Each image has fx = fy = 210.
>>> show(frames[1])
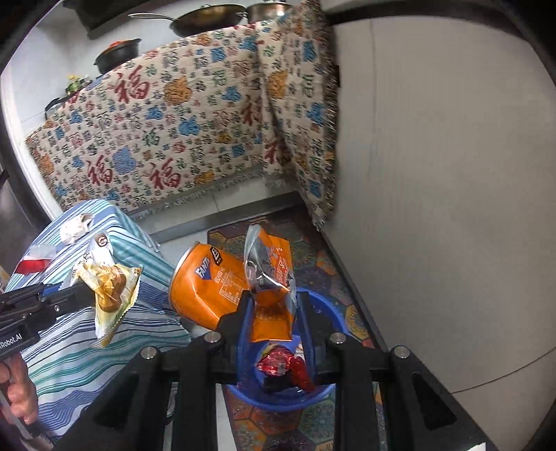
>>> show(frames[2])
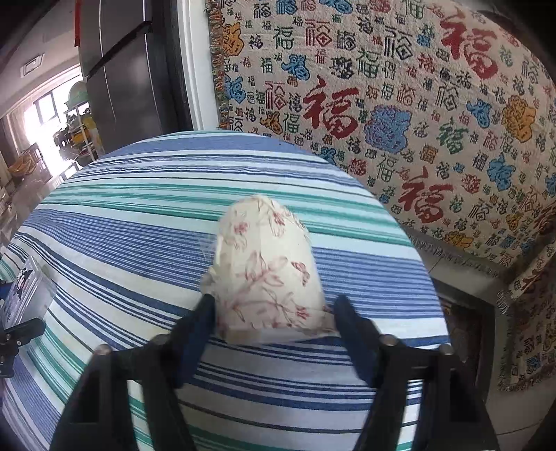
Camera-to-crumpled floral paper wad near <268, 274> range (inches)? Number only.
4.1
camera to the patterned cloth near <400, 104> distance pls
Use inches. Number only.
10.7
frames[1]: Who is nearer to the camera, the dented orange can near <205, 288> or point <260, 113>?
dented orange can near <205, 288>
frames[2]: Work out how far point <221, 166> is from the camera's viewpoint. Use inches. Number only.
9.5
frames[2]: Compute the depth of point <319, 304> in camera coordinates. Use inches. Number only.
4.3
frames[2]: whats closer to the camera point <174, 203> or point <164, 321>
point <164, 321>
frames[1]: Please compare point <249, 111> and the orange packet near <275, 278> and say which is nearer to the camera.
orange packet near <275, 278>
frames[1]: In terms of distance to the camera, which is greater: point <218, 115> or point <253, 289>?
point <218, 115>
